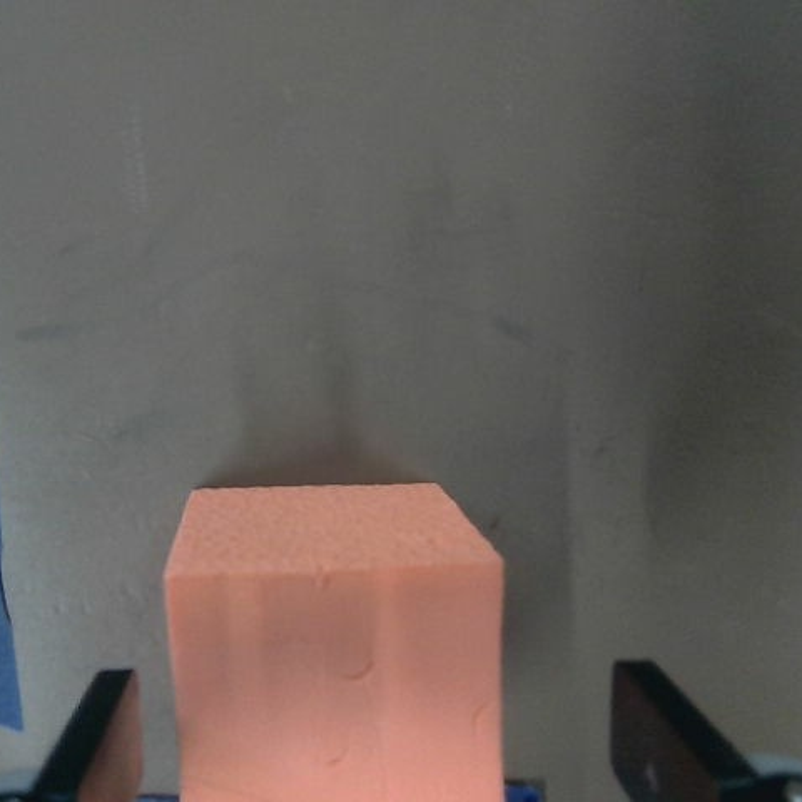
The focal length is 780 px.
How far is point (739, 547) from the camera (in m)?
0.197
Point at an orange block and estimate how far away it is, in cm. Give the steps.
Pixel: (336, 610)
Edges: (171, 643), (500, 643)
Size in the image = 500 - 171 = 329 px
True size ≈ 5.6 cm
Distance = focal length · true size / size in the image = 780 · 5.6 / 329 = 13.3 cm
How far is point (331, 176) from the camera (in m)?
0.181
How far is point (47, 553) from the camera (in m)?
0.189
